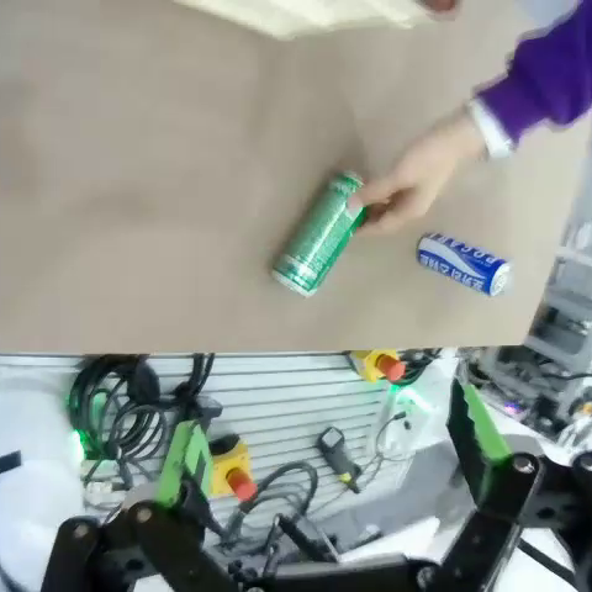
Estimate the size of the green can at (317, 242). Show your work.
Real span ≈ 14.0 cm
Edges: (288, 288), (360, 178)
Apparent span = √((360 − 288)² + (288 − 178)²) = 131 px
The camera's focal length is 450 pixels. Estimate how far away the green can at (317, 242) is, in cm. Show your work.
Depth = focal length × real span / apparent span = 450 × 14.0 / 131 = 48.1 cm
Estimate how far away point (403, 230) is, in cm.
58.4
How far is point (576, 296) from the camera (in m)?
2.427
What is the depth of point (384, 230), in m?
0.478
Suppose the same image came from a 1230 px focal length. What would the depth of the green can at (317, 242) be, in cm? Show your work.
Depth = focal length × real span / apparent span = 1230 × 14.0 / 131 = 131.5 cm
